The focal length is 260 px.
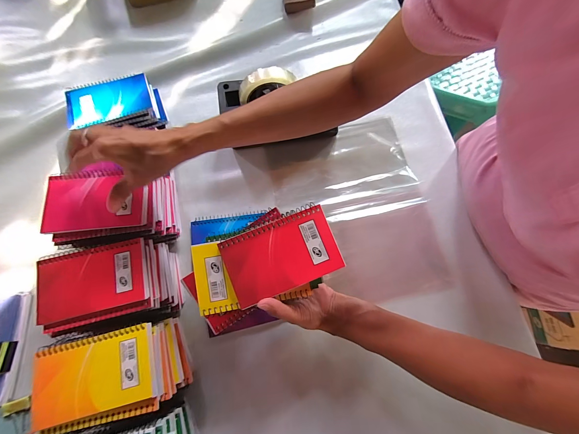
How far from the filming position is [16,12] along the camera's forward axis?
1.980 ft

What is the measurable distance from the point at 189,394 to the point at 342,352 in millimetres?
232

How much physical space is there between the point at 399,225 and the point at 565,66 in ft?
1.031

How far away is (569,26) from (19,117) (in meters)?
0.797

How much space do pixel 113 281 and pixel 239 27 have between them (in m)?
0.574

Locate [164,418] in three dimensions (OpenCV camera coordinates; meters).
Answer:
(-0.147, 0.236, 0.305)

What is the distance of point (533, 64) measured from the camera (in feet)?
0.599

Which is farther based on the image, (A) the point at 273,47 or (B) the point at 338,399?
(A) the point at 273,47

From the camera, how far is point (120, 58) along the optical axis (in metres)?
0.560

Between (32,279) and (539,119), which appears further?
(32,279)

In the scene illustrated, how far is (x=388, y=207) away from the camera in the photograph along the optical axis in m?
0.464

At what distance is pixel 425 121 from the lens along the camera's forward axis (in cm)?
51.1

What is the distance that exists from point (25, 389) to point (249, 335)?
324mm

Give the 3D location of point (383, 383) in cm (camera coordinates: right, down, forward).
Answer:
(14.0, 24.7, 38.7)

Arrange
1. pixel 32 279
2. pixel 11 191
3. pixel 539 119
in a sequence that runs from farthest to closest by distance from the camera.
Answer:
pixel 11 191 → pixel 32 279 → pixel 539 119

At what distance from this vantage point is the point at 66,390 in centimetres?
29.8

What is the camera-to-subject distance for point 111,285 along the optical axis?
13.01 inches

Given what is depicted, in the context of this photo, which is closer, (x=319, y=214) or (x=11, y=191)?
(x=319, y=214)

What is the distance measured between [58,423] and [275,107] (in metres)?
0.429

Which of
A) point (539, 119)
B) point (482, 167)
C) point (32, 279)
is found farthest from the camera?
point (32, 279)

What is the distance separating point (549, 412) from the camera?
233 mm

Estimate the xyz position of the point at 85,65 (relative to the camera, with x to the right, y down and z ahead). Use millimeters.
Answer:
(-427, -316, 545)

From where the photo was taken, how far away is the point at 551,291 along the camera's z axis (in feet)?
1.188
